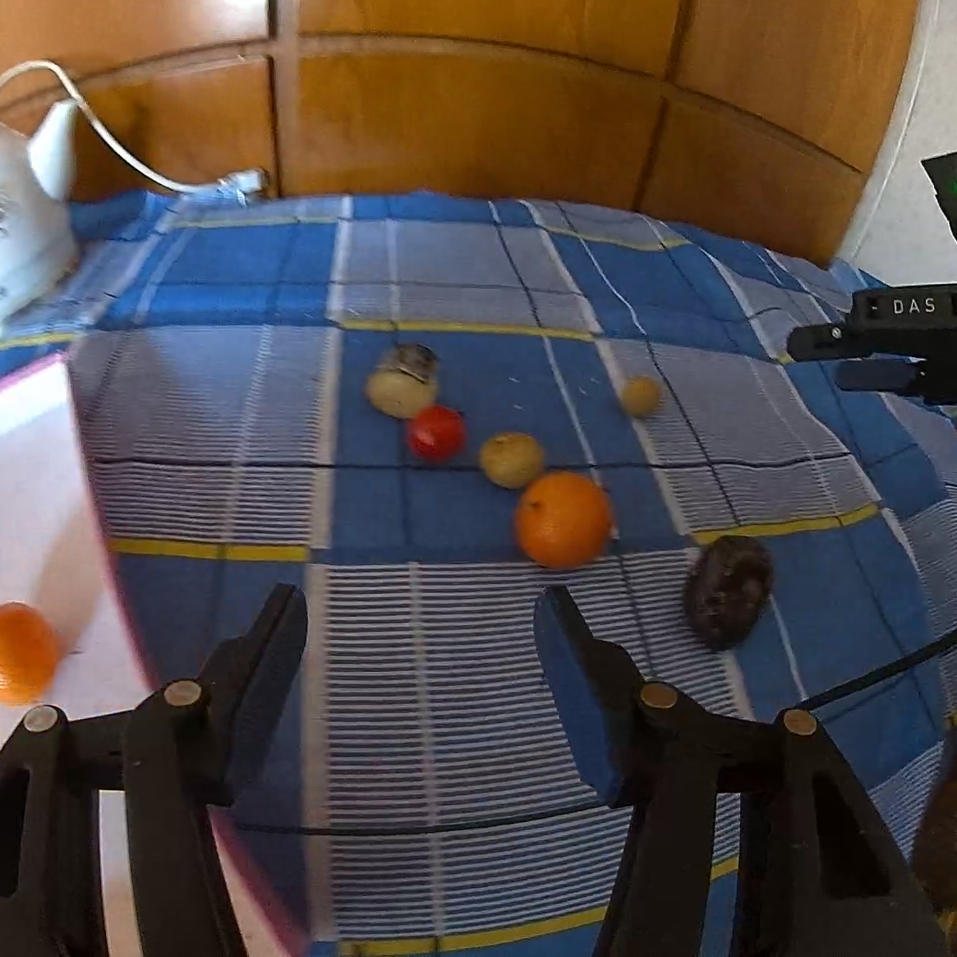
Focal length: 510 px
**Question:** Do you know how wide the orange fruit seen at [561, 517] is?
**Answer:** ~3.8cm

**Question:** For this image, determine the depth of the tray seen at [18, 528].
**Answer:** ~18.5cm

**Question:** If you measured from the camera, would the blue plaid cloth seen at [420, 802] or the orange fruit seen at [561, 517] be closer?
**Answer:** the blue plaid cloth

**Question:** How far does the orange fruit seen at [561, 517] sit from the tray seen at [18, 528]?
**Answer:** ~24.5cm

